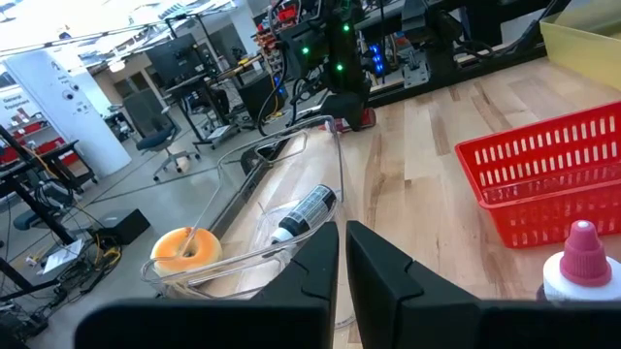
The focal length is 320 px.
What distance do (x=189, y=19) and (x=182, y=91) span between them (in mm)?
988

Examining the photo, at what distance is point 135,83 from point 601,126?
506.5 centimetres

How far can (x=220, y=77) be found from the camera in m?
3.97

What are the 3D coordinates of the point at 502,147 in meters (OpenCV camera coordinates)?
(0.187, -0.029, 0.310)

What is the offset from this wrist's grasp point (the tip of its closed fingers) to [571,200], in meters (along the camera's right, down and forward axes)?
(0.170, -0.003, 0.106)

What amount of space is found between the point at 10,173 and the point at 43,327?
4.224 ft

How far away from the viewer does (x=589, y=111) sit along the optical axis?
0.923ft

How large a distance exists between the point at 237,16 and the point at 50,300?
369.0cm

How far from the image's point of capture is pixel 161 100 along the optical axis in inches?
155.96

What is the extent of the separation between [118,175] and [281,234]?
5.01 meters

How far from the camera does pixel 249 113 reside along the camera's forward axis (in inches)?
168.05

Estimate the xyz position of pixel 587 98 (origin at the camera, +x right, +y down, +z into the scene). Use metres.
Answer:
(0.353, -0.101, 0.400)

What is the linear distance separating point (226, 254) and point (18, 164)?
335.4cm

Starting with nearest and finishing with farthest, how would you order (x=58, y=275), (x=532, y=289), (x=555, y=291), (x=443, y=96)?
(x=555, y=291)
(x=532, y=289)
(x=443, y=96)
(x=58, y=275)

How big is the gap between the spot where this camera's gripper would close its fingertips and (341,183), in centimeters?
35.7

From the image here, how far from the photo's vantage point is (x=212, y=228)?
471mm

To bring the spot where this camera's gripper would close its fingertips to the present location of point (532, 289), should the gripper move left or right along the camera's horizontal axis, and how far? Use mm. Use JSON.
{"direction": "right", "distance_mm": 147}

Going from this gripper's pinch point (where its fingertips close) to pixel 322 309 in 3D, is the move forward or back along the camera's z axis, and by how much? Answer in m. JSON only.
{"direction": "back", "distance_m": 0.075}

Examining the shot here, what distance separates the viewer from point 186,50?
3699mm

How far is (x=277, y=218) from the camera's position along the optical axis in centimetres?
45.3

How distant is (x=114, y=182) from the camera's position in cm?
431.5

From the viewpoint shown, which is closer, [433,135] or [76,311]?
[433,135]

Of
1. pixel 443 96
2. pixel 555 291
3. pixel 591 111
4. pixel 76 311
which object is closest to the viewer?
pixel 555 291

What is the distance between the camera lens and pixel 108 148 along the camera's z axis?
4.24 metres

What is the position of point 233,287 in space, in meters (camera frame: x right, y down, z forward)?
(-0.091, 0.126, 0.358)

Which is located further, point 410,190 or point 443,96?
point 443,96

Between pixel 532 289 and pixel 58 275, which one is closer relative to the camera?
pixel 532 289
